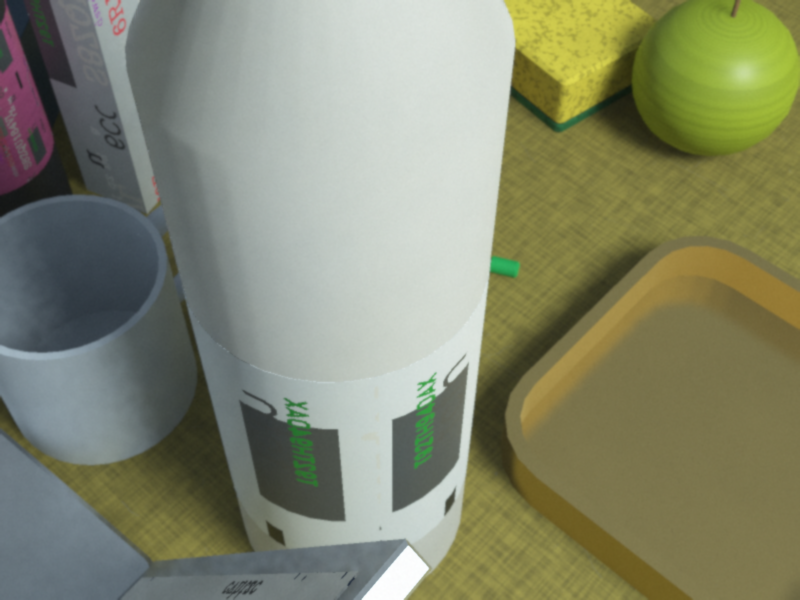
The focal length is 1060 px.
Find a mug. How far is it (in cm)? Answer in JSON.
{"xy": [77, 302], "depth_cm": 46.6}
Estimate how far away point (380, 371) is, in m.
0.275
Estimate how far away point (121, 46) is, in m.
0.447
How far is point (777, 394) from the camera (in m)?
0.453
